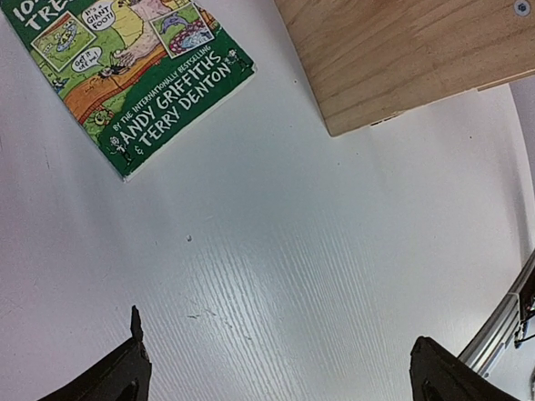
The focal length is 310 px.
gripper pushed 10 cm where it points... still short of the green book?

Yes

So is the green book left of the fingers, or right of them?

For the green book, it's left.

